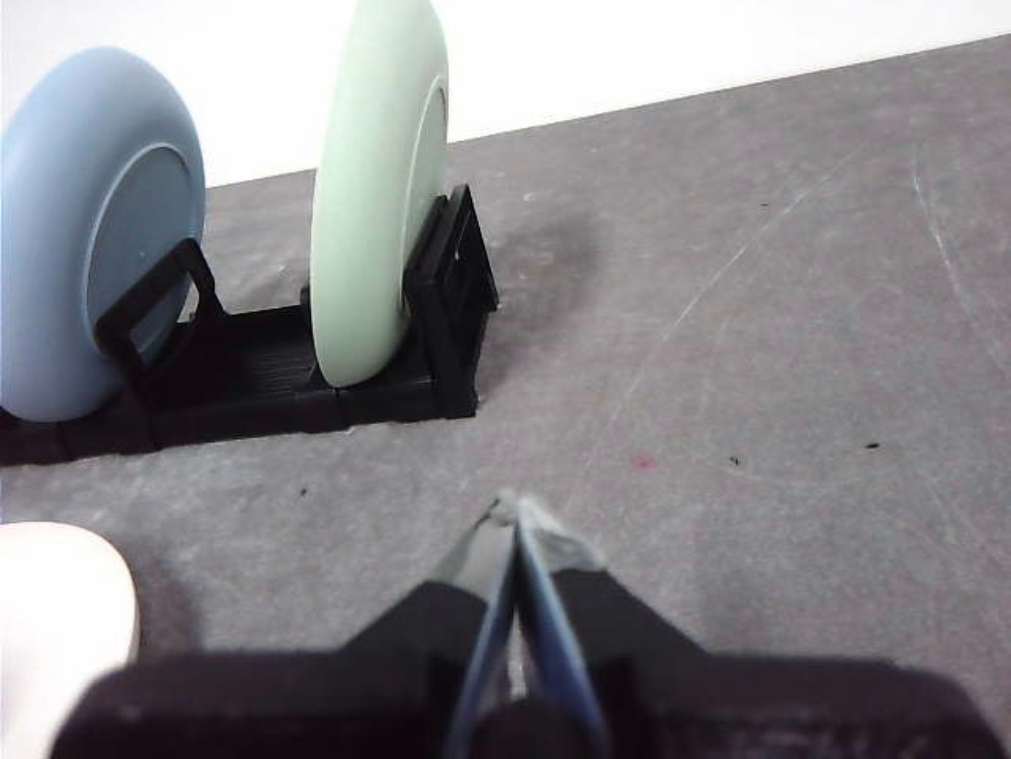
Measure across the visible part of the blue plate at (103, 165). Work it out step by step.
Physical span ~ 17.6 cm
Edge pixels: (102, 48), (102, 402)
Apparent span = 402 - 48 = 354 px
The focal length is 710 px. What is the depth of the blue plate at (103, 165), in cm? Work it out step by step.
Depth = focal length * physical span / apparent span = 710 * 17.6 / 354 = 35.3 cm
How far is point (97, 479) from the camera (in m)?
0.380
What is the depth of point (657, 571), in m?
0.258
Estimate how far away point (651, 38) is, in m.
0.693
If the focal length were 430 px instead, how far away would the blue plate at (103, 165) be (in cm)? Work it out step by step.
Depth = focal length * physical span / apparent span = 430 * 17.6 / 354 = 21.4 cm
